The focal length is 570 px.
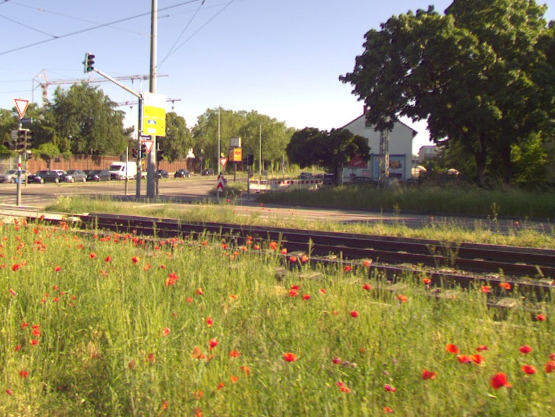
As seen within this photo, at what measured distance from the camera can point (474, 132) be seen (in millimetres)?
34276

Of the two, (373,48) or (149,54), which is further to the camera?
(149,54)

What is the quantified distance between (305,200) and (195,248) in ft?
73.0

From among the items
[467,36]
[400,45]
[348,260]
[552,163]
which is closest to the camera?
[348,260]

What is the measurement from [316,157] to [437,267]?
34586mm

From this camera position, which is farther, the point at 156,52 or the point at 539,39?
the point at 156,52

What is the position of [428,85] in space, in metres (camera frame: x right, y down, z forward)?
(8.88, -7.12, 34.89)

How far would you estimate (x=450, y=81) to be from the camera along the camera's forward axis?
28.7m

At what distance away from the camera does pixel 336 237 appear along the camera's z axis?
13.1m

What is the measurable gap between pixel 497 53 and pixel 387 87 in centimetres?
585

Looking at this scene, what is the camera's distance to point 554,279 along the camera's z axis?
28.1 ft

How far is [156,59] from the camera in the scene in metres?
33.9

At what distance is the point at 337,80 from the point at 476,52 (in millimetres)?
7412

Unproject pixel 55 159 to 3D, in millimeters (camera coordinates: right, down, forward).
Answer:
(-31058, -6616, 76170)

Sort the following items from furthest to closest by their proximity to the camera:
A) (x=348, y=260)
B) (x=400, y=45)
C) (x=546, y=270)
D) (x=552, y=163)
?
(x=552, y=163) > (x=400, y=45) > (x=348, y=260) > (x=546, y=270)

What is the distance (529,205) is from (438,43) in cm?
915

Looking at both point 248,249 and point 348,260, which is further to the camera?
point 248,249

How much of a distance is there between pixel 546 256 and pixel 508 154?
2925cm

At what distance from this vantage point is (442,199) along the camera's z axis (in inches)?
1023

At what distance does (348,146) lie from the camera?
42997 millimetres

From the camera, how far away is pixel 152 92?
33.7 metres

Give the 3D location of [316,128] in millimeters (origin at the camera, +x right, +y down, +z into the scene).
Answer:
(2892, -5908, 43831)

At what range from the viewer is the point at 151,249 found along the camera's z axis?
10845 millimetres
